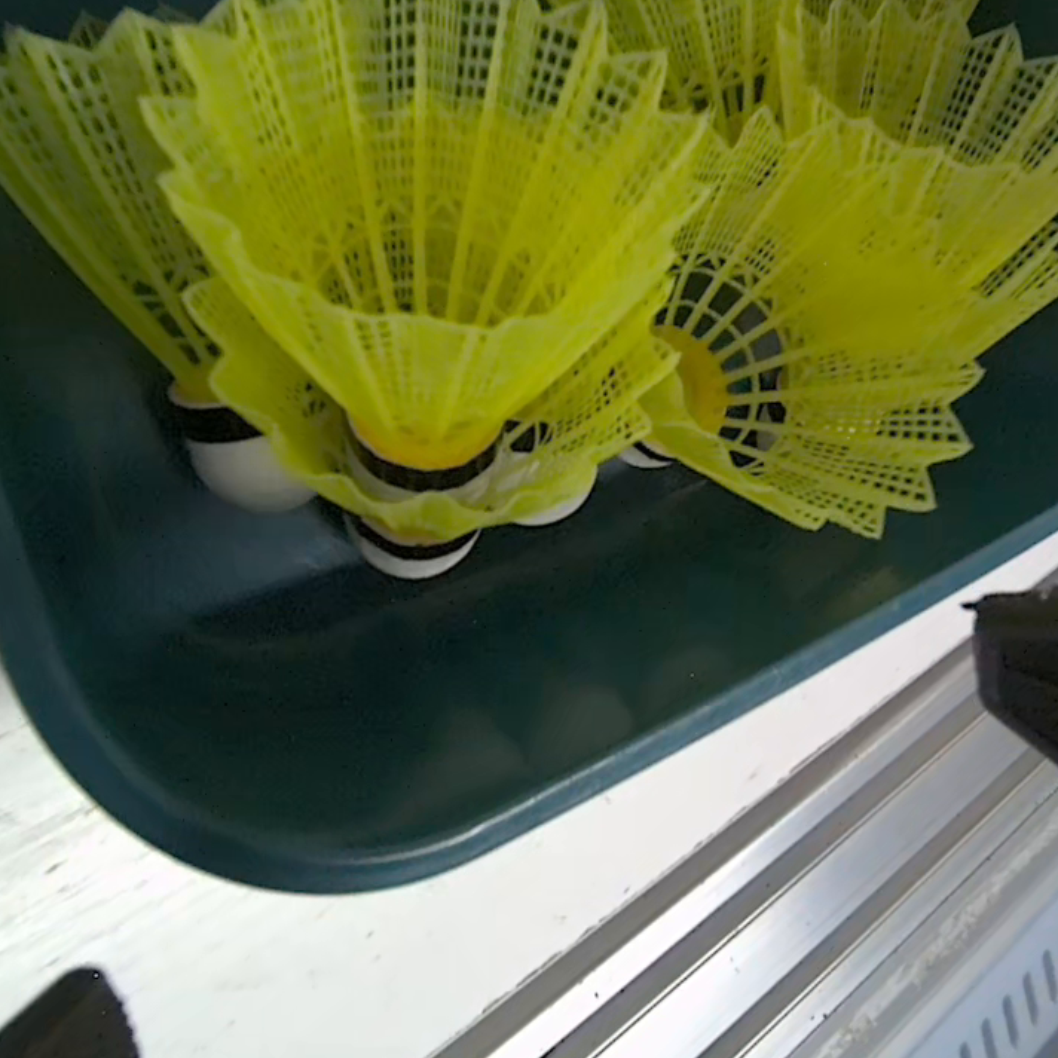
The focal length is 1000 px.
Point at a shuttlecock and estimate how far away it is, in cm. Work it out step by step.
Position in the image: (436, 168)
Endpoints: (248, 313), (605, 31)
Size in the image = sqrt((605 - 248)^2 + (313 - 31)^2) = 455 px
True size ≈ 6.3 cm
Depth = focal length * true size / size in the image = 1000 * 6.3 / 455 = 13.8 cm
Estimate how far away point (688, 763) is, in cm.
24.5
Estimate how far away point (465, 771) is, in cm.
15.1
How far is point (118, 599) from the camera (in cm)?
16.9
